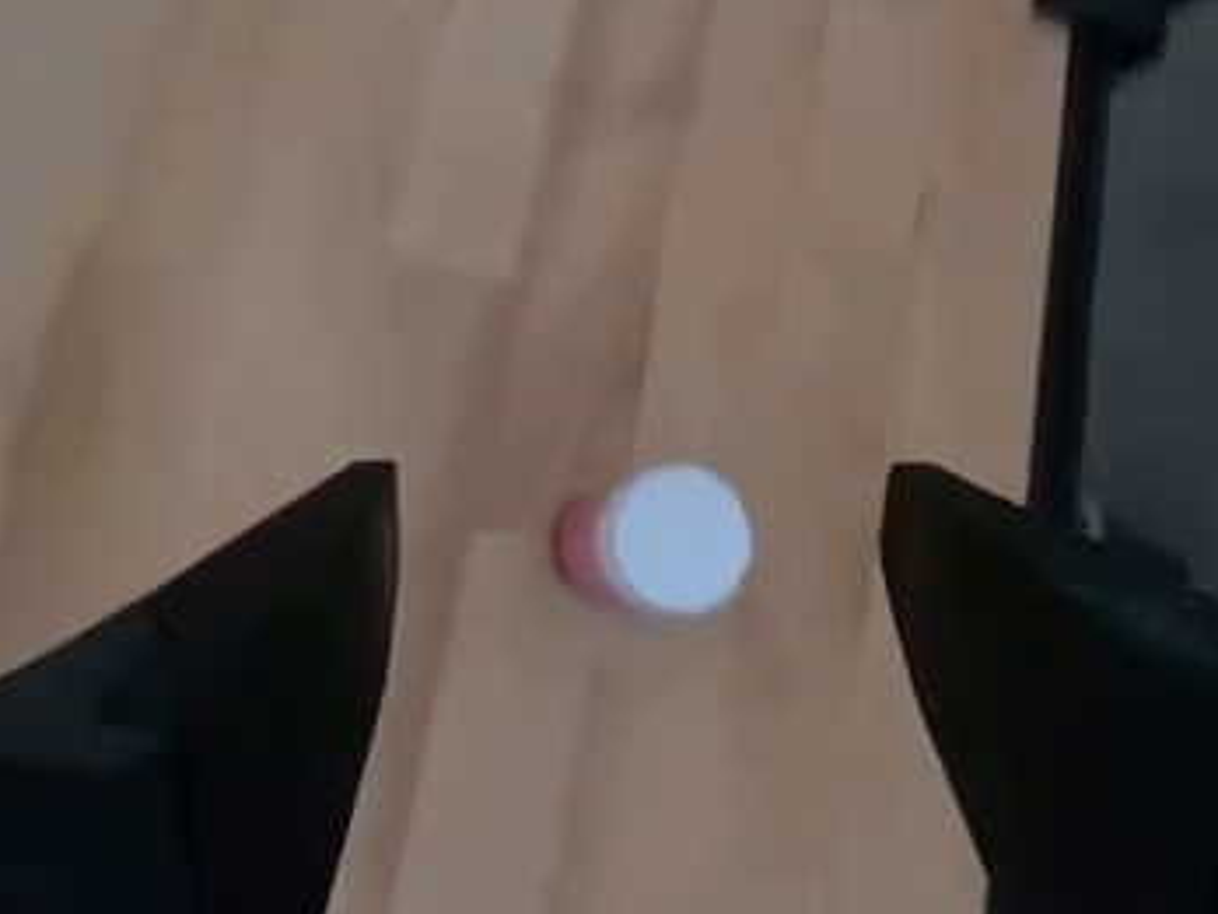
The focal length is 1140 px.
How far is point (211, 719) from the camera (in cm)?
6.1
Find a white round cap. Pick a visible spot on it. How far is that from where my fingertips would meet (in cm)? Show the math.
Where the fingertips would meet: at (662, 527), depth ~ 11.0 cm
White round cap: at (677, 527), depth ~ 30.0 cm
Forward = object depth - fingertip depth = 30.0 - 11.0 = 19.0 cm
Right of the fingertips ~ 2.2 cm
Down from the fingertips ~ 3.3 cm
Distance = sqrt(forward**2 + right**2 + down**2) = sqrt(19.0**2 + 2.2**2 + 3.3**2) = 19.4 cm
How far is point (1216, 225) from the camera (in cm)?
158.3
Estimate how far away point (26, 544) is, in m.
0.334
